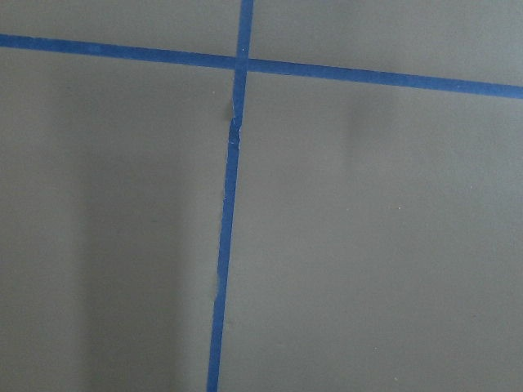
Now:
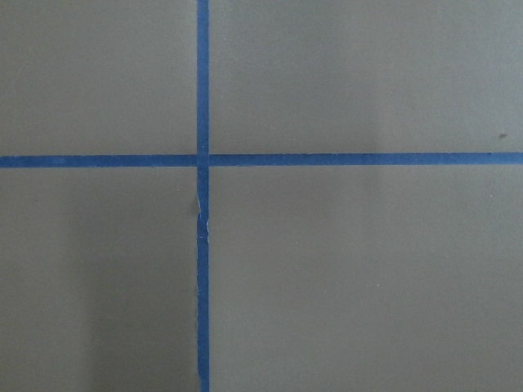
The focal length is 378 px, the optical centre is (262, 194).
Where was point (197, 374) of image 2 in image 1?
[216, 273]
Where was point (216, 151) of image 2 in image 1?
[255, 55]
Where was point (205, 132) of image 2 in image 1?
[246, 34]
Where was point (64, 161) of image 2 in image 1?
[99, 49]
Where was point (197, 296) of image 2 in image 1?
[223, 200]
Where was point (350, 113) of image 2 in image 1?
[397, 31]
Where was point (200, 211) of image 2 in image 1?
[234, 116]
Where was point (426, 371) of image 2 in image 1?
[432, 293]
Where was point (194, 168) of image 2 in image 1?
[232, 71]
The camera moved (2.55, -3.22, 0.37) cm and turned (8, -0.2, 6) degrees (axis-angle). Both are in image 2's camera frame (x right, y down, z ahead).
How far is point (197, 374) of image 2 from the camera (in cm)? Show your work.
Match in image 1: (216, 273)
Lens distortion: small
Without the rotation = (216, 273) rotated by (-8, 0.2, -6) degrees = (227, 335)
Shift in y = 335 - 374 = -39 px
Pixels from centre = 335 - 194 = 141 px
Depth = (focal length * move down - pixels from centre * move ahead) / shift = (378 * (-3.22) - 141 * 0.37) / (-39) = (-1217.16 - 52.17) / (-39) = -1269.33 / (-39) = 32.5 cm
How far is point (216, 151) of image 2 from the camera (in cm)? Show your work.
Match in image 1: (255, 55)
Lens distortion: small
Without the rotation = (255, 55) rotated by (-8, 0.2, -6) degrees = (245, 114)
Shift in y = 114 - 151 = -37 px
Pixels from centre = 114 - 194 = -80 px
Depth = (focal length * move down - pixels from centre * move ahead) / shift = (378 * (-3.22) - (-80) * 0.37) / (-37) = (-1217.16 - (-29.6)) / (-37) = -1187.56 / (-37) = 32.1 cm
